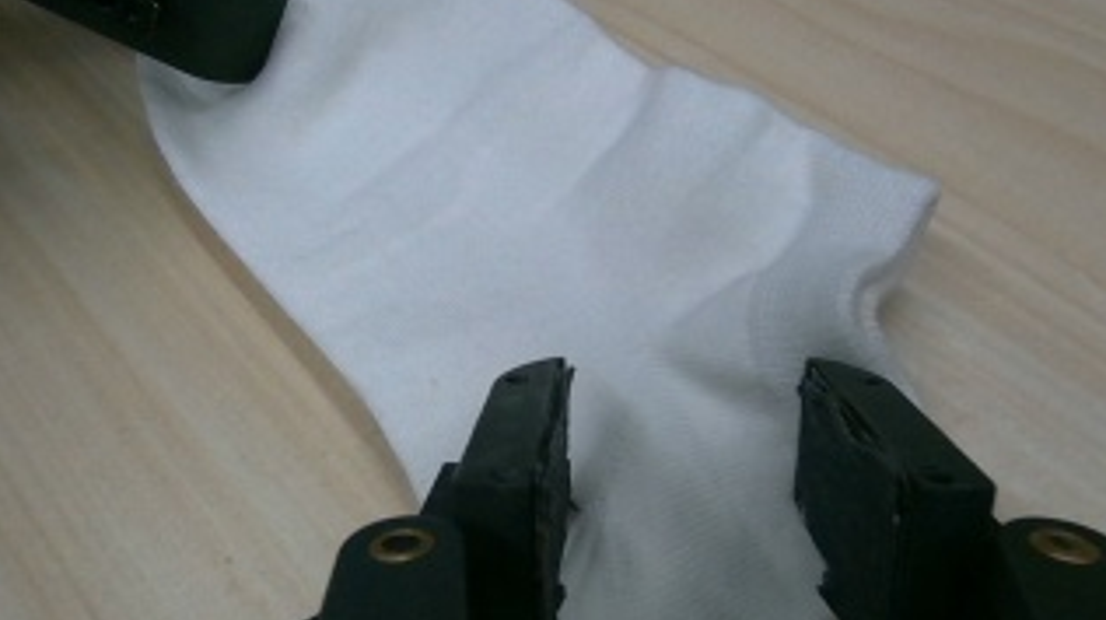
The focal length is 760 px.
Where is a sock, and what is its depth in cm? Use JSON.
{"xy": [498, 197], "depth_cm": 13.2}
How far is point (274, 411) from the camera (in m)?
0.132
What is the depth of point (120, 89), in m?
0.172
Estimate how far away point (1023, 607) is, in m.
0.060
